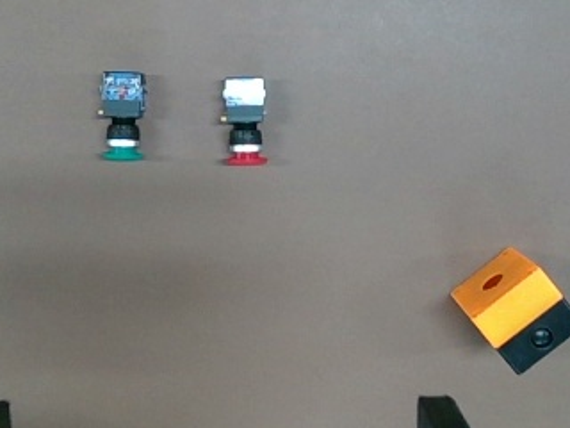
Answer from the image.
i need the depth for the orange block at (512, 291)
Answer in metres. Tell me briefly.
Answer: From where the picture was taken, the orange block at (512, 291) is about 0.574m away.
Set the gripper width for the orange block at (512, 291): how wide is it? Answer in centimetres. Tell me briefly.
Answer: The true width of the orange block at (512, 291) is 7.1cm.
